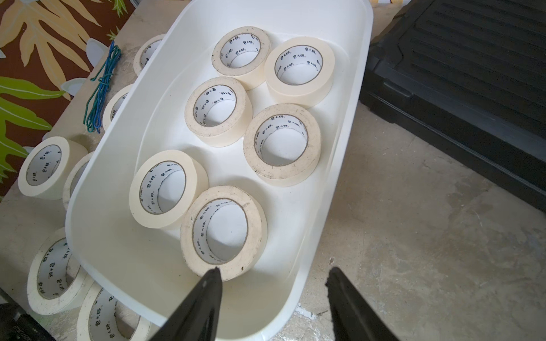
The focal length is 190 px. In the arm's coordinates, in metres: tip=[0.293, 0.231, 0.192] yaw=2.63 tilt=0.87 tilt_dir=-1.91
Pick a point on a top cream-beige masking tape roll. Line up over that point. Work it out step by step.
Top cream-beige masking tape roll: pixel (219, 107)
Where the gripper would land: (299, 263)
Error right in the image ≈ -0.143 m
Error up in the image ≈ 0.255 m
Image right, in the arm's axes = (cos(yaw), sin(yaw)) = (cos(2.63), sin(2.63)) = (-0.872, 0.490)
Image up, in the arm's axes = (-sin(yaw), cos(yaw)) = (-0.490, -0.872)
Move = error right × image right + error up × image up = -0.143 × (-0.872, 0.490) + 0.255 × (-0.490, -0.872) = (0.000, -0.292) m
Goal = tip + move = (0.293, 0.231) + (0.000, -0.292) = (0.293, -0.061) m
Distance to move = √(0.000² + (-0.292)²) = 0.292 m
Lined up before the move (within 0.02 m)? 0.292 ≥ 0.02, so no
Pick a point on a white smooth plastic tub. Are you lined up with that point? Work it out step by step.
White smooth plastic tub: pixel (129, 256)
Where the gripper would land: (299, 263)
Error right in the image ≈ -0.229 m
Error up in the image ≈ 0.006 m
Image right, in the arm's axes = (cos(yaw), sin(yaw)) = (cos(2.63), sin(2.63)) = (-0.872, 0.490)
Image up, in the arm's axes = (-sin(yaw), cos(yaw)) = (-0.490, -0.872)
Move = error right × image right + error up × image up = -0.229 × (-0.872, 0.490) + 0.006 × (-0.490, -0.872) = (0.197, -0.117) m
Goal = tip + move = (0.293, 0.231) + (0.197, -0.117) = (0.490, 0.114) m
Distance to move = √(0.197² + (-0.117)²) = 0.229 m
Lined up (within 0.02 m)? 0.229 ≥ 0.02, so no
